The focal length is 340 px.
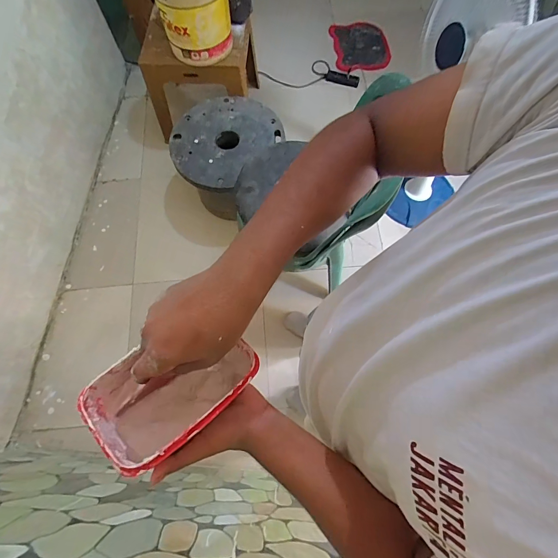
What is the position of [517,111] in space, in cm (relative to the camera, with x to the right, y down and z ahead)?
(15.8, -11.1, 22.4)

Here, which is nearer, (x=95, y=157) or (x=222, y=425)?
(x=222, y=425)

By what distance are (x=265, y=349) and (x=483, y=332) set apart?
134.4 cm

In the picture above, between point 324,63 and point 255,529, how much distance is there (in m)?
2.352

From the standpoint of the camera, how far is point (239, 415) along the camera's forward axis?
383mm

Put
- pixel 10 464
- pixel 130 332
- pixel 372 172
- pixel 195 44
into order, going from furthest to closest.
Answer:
pixel 130 332 → pixel 195 44 → pixel 10 464 → pixel 372 172

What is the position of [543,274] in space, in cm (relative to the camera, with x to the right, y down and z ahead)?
(14.6, -0.2, 18.6)

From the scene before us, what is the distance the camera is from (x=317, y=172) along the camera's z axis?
32.3cm

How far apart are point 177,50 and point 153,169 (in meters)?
0.661

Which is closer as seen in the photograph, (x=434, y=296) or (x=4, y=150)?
(x=434, y=296)

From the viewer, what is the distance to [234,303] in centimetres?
28.6

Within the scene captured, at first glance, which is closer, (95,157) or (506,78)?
(506,78)

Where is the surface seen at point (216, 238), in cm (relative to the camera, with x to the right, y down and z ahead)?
(-30.9, -20.3, 167.4)

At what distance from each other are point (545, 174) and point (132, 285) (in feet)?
5.368

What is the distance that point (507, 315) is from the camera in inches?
7.78

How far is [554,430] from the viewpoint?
0.170 m

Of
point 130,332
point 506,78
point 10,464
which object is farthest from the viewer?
point 130,332

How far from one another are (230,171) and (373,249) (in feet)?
2.642

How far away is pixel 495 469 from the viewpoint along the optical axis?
0.190 m

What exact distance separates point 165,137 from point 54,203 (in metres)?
0.719

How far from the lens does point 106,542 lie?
2.059 feet

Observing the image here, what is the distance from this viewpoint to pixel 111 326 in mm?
1552

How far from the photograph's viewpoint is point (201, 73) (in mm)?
1520
